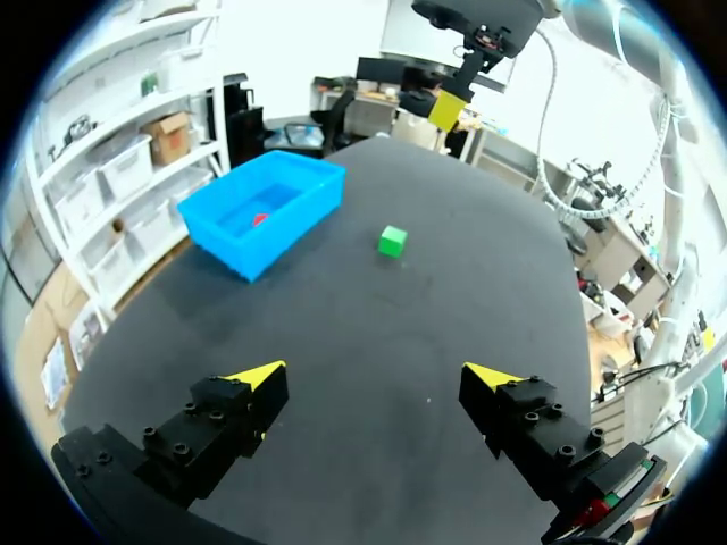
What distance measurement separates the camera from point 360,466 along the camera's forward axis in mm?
163

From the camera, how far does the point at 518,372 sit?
24.6 cm

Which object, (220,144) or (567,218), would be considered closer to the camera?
(220,144)

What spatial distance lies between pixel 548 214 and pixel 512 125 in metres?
2.220

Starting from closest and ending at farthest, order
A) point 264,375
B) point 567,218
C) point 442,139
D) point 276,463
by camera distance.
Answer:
1. point 264,375
2. point 276,463
3. point 442,139
4. point 567,218

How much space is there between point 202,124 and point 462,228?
184.6 centimetres

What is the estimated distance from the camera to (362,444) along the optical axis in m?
0.178

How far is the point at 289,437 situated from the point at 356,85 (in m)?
3.235

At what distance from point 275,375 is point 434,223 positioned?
39.4 centimetres

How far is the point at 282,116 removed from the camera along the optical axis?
184.8 cm

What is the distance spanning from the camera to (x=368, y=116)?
2.399m

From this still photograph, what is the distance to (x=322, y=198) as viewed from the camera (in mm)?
341

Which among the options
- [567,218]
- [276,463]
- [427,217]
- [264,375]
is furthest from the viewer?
[567,218]

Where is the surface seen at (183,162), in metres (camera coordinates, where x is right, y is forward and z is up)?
(-1.016, 0.866, 0.614)

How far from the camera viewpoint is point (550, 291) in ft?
1.185

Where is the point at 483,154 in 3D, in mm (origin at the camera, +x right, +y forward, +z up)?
(1183, 2153, 1329)

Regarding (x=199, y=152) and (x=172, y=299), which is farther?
(x=199, y=152)

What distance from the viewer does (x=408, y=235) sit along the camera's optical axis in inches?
15.21

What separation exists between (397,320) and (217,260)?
260mm

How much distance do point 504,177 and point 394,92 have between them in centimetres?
160.9

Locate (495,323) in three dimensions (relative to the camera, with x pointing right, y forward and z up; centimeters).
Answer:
(16.7, 29.4, -6.2)

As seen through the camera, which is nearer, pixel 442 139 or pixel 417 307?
pixel 417 307

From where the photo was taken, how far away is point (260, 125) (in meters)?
1.334
